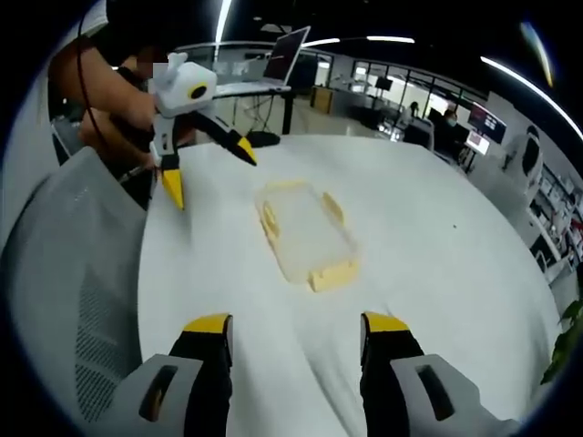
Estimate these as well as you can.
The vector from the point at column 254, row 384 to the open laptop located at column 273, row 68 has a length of 34.9 in.
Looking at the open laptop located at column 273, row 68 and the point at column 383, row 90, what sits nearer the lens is the open laptop located at column 273, row 68.
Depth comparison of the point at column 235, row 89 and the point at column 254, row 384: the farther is the point at column 235, row 89.
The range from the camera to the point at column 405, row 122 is 145.0 in.
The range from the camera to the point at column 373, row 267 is 9.5 in.
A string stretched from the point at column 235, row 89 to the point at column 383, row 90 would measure 201.8 in.
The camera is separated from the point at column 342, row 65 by 158.9 in.
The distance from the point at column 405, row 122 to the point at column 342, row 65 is 99.3 in.
